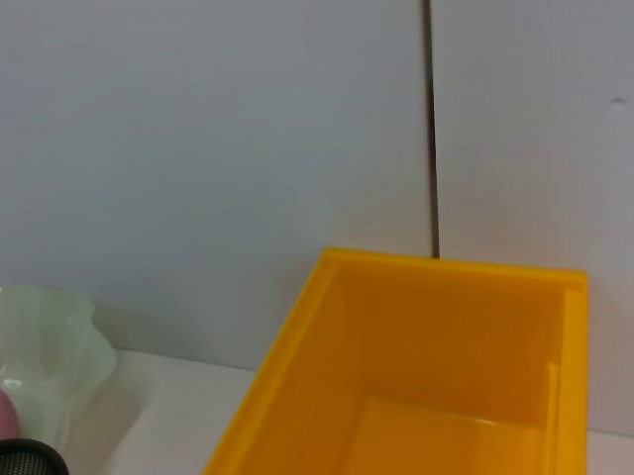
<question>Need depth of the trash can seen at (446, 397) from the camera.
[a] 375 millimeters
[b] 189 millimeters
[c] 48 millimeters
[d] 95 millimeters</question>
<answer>[a]</answer>
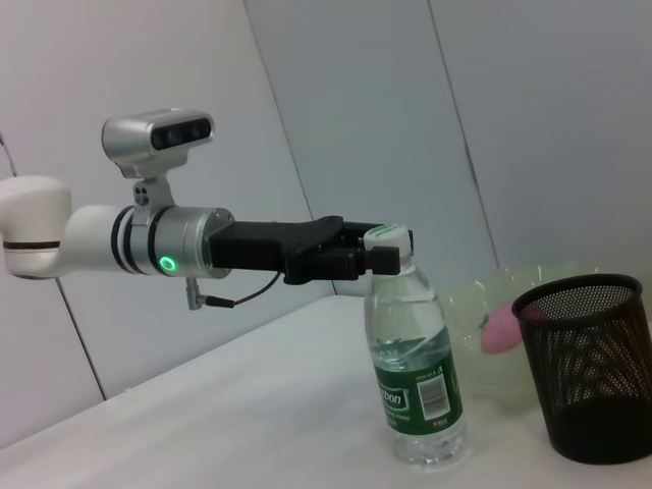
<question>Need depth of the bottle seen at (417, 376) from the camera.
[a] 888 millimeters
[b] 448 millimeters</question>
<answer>[b]</answer>
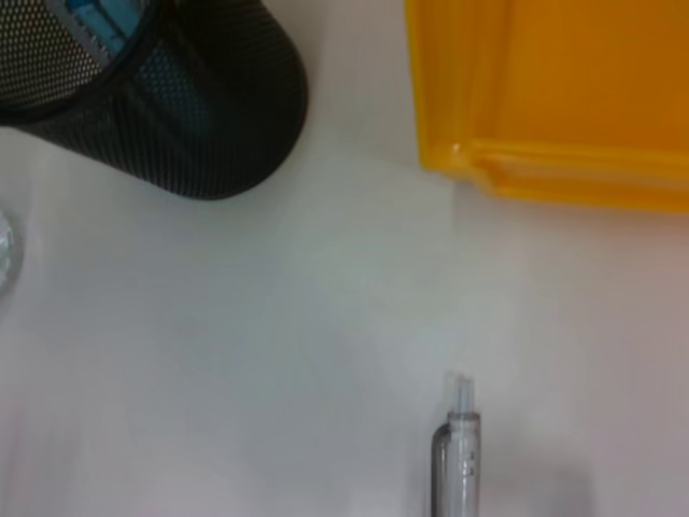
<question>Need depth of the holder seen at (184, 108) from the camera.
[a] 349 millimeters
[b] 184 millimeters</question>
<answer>[b]</answer>
